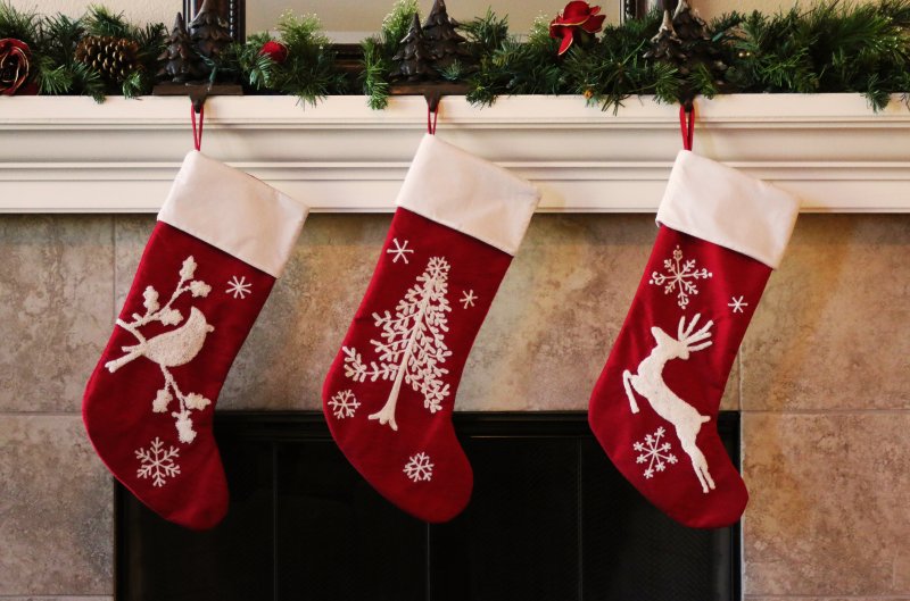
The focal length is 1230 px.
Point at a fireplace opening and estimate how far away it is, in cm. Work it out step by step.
Location: (403, 557)
Edge pixels: (116, 525), (735, 529)
Size in the image = sqrt((735 - 116)**2 + (529 - 525)**2) = 619 px
Physical size ~ 82.1 cm
Distance from the camera = focal length * physical size / size in the image = 1230 * 82.1 / 619 = 163.1 cm
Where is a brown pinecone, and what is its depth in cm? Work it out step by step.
Location: (109, 56)
Edge pixels: (76, 47), (138, 65)
Size in the image = sqrt((138 - 76)**2 + (65 - 47)**2) = 65 px
Physical size ~ 7.8 cm
Distance from the camera = focal length * physical size / size in the image = 1230 * 7.8 / 65 = 147.6 cm
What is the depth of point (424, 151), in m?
1.476
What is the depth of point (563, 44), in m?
1.489
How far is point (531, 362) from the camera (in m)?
1.600
